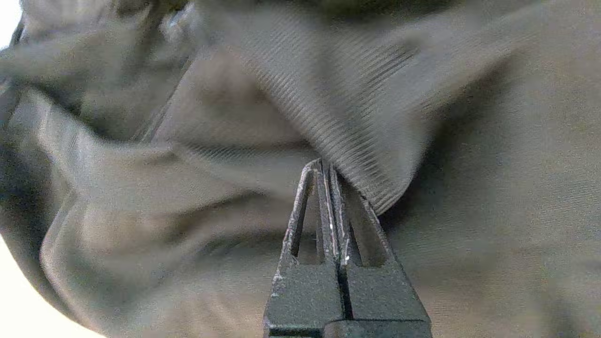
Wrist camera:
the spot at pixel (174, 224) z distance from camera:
16.3 cm
